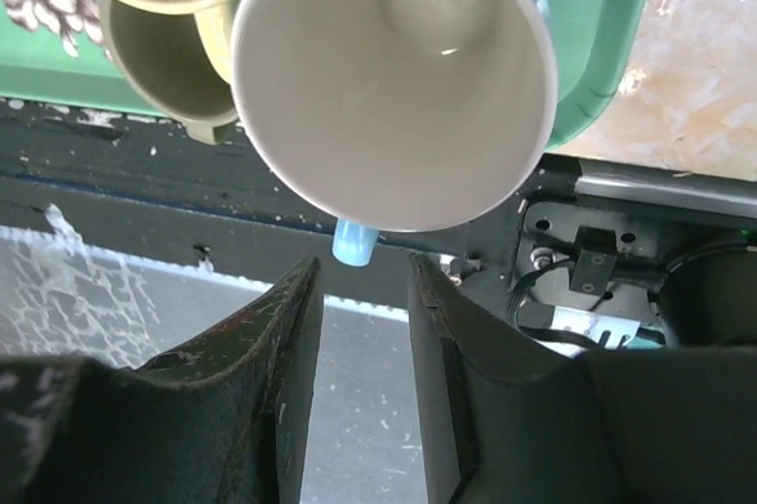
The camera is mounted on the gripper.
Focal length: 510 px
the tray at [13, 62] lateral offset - Left 207 mm.
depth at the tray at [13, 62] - 289 mm.
